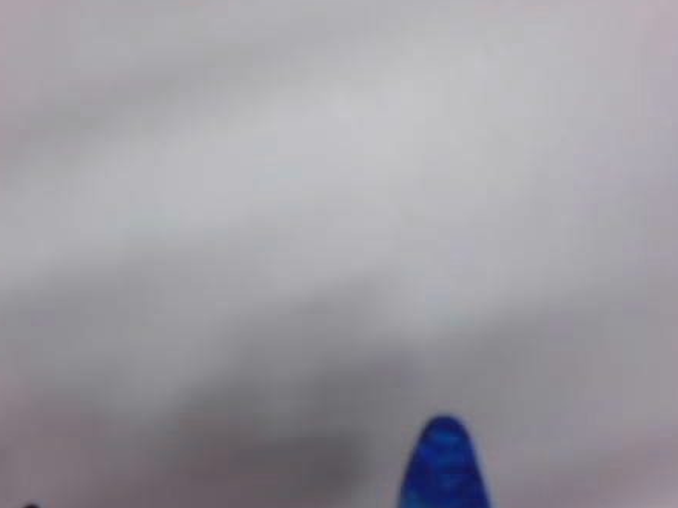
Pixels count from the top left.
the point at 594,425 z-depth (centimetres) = 13
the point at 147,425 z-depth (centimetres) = 12
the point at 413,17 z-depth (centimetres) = 11
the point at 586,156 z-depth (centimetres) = 12
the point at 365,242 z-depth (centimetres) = 12
